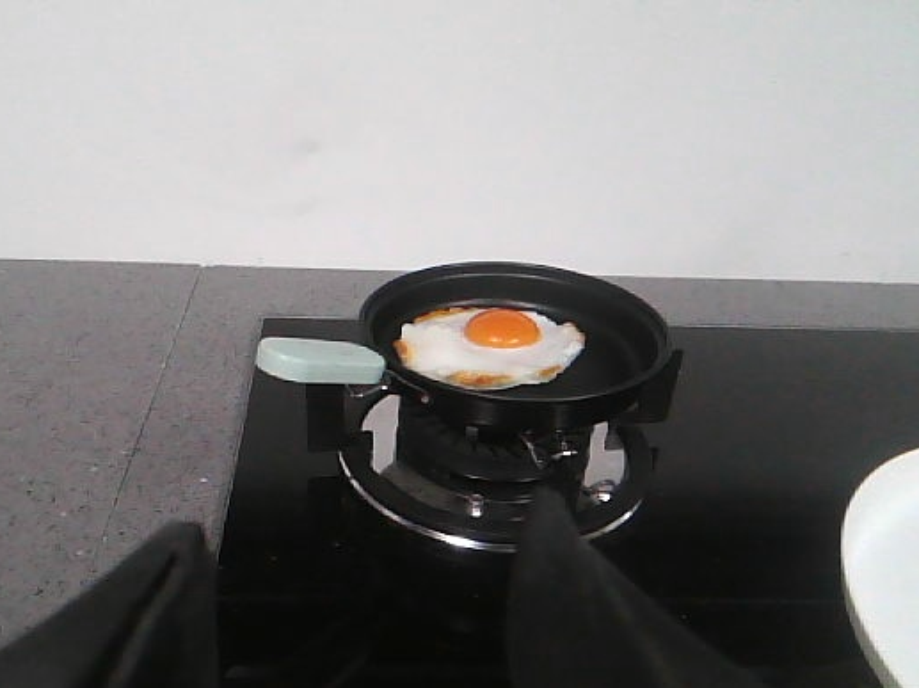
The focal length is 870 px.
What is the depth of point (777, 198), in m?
0.72
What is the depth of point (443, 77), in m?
0.66
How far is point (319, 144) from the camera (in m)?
0.68
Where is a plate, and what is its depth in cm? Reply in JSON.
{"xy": [895, 534], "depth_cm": 37.9}
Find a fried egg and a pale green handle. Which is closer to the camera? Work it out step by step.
Fried egg: pixel (468, 347), depth ≈ 47.1 cm
Pale green handle: pixel (297, 360), depth ≈ 36.9 cm
Comparison: 36.9 < 47.1
Answer: pale green handle
